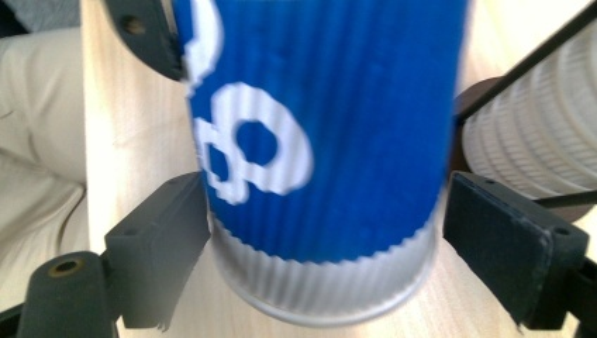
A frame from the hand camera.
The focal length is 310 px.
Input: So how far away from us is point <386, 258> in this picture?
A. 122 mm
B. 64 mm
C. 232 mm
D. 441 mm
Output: B
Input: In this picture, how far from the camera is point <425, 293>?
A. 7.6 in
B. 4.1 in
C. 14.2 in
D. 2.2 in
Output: A
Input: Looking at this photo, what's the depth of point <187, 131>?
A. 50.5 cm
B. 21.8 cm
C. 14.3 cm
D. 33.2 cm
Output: B
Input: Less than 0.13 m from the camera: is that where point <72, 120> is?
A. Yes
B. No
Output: B
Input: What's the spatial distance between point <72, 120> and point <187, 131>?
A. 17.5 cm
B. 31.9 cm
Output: A
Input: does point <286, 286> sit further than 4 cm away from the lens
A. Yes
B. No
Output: A
